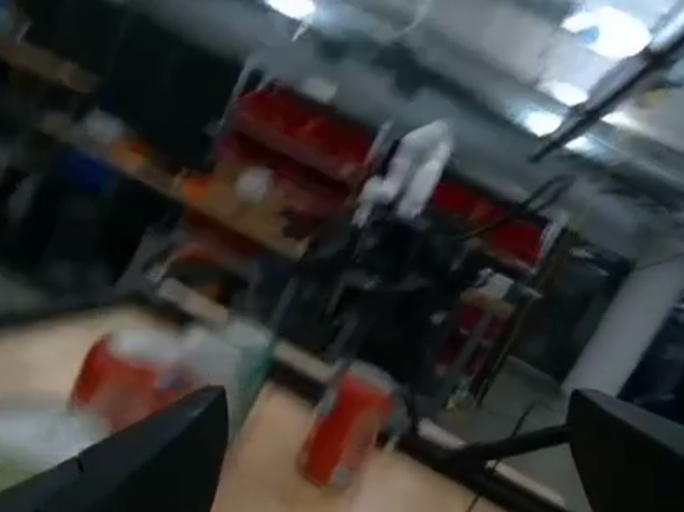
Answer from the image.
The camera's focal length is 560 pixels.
Could you tell me the width of the red can at x=358, y=401? (in inches) Reply in plain English. Looks like 2.7 inches.
Work out how long the red can at x=358, y=401 is. (in inches) Reply in plain English. Around 5.2 inches long.
camera to the red can at x=358, y=401 distance pls
(in inches) Reply in plain English. 22.0 inches.
